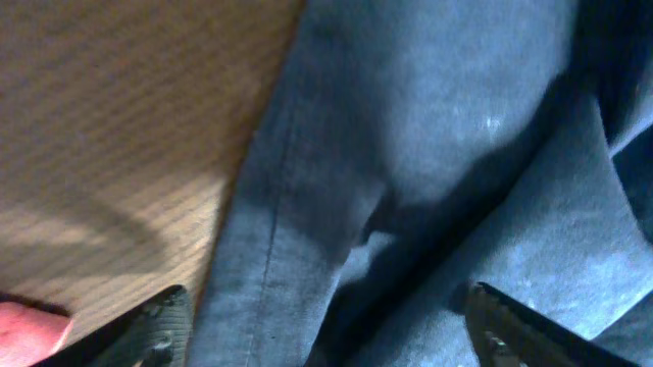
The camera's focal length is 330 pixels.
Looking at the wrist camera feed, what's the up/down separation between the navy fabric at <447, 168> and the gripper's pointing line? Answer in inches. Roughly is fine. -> A correction of 1 inch up.
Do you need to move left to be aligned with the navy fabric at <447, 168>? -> Nope
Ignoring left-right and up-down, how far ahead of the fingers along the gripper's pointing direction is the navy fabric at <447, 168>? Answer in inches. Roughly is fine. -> Around 1 inch forward.
